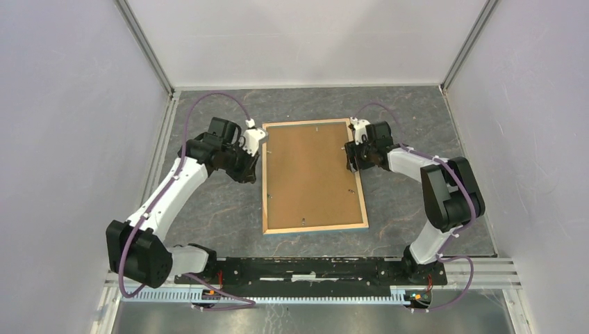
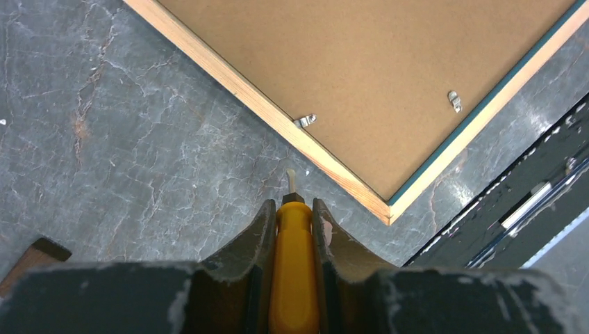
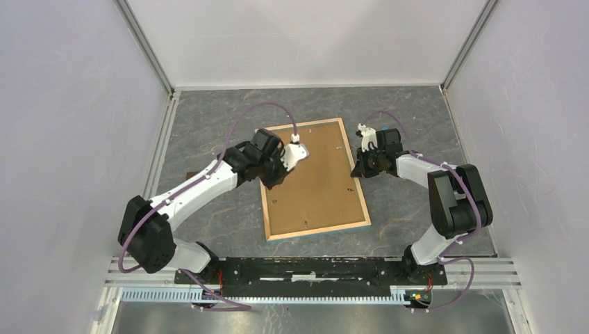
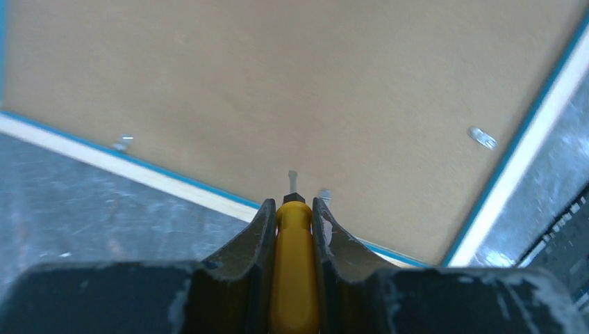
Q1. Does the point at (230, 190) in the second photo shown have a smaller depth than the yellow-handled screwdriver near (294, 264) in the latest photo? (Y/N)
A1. N.

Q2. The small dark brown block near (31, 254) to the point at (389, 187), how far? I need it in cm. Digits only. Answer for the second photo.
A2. 33.1

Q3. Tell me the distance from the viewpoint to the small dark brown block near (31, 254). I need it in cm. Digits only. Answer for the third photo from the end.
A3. 26.0

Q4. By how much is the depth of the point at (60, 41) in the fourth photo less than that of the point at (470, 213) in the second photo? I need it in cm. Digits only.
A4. 9.8

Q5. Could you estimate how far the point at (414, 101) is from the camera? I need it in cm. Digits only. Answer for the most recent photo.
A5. 22.6

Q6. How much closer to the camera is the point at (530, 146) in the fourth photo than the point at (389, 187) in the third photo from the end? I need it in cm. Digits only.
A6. 8.2

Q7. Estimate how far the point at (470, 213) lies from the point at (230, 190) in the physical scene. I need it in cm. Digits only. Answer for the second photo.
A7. 26.4

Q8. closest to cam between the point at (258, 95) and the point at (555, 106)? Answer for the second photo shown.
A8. point at (258, 95)

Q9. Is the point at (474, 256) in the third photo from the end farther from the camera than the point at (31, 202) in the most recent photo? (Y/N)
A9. Y.

